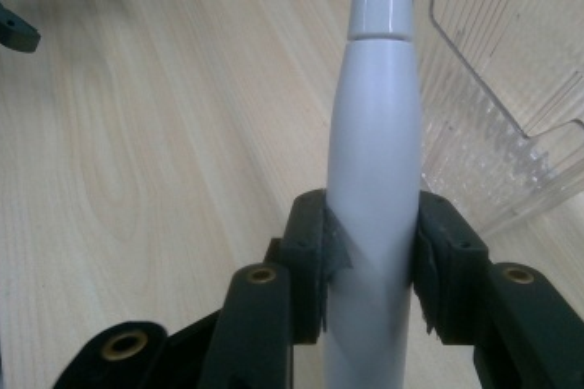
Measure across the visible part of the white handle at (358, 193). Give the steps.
Physical span ≈ 2.3 cm
Opposite edges: (326, 191), (417, 197)
Span in pixels = √((417 - 326)² + (197 - 191)²) = 91 px
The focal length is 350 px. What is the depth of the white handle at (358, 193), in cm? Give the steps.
Distance from the camera = focal length × physical span / span in pixels = 350 × 2.3 / 91 = 8.8 cm
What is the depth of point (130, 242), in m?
0.185
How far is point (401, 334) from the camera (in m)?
0.095
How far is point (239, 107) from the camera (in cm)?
22.2
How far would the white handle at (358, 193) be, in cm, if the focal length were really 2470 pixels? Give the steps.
Distance from the camera = focal length × physical span / span in pixels = 2470 × 2.3 / 91 = 62.4 cm
